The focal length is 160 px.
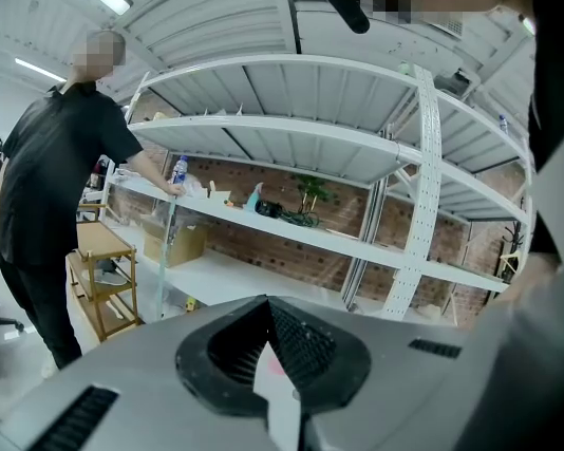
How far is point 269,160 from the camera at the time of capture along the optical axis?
1.147m

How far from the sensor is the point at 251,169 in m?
1.290

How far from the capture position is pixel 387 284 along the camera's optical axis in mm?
1159

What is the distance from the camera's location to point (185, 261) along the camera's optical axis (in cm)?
90.0

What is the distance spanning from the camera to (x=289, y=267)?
1.280 meters

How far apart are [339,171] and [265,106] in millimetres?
771

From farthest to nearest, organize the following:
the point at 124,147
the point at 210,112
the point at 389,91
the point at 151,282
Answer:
the point at 210,112 → the point at 151,282 → the point at 389,91 → the point at 124,147

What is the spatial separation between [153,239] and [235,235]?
2.209ft

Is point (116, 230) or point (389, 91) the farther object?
point (116, 230)

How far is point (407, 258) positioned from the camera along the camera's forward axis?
21.20 inches

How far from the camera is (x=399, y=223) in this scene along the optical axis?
3.721 ft

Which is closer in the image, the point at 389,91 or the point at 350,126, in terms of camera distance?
the point at 389,91

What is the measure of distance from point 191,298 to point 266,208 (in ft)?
2.618

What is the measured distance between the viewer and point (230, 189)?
4.361 feet

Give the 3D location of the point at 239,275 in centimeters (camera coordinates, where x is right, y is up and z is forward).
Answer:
(-28.1, -33.5, 102.2)

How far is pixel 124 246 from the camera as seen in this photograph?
63.2 cm

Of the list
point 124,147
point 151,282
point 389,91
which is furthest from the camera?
point 151,282

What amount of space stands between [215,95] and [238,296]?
1.438m

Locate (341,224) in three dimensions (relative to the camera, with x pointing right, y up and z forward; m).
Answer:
(0.458, 0.005, 1.204)

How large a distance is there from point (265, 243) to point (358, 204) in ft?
2.606

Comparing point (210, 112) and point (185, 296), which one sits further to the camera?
point (210, 112)

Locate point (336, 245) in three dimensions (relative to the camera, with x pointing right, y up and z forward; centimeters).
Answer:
(19.8, -7.4, 57.3)

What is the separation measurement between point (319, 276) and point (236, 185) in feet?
3.370
